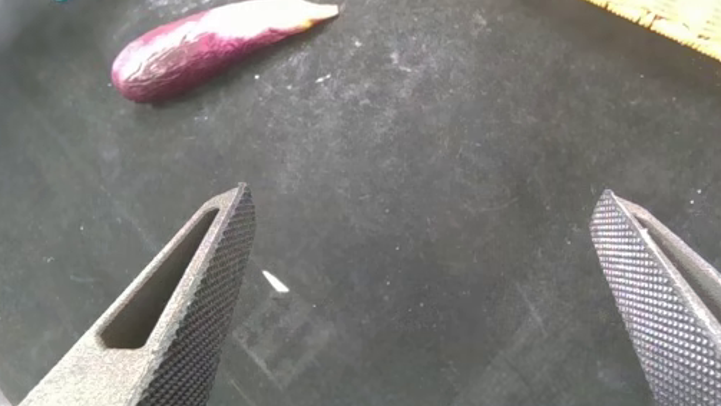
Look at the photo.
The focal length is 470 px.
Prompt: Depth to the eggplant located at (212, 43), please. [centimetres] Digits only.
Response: 34.6

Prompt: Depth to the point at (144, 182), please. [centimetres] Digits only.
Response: 35.9

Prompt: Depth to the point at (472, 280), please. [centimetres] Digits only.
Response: 26.6

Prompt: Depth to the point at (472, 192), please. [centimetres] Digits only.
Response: 28.3

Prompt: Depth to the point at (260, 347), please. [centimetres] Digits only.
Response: 29.1

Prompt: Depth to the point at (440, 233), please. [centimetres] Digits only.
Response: 28.1

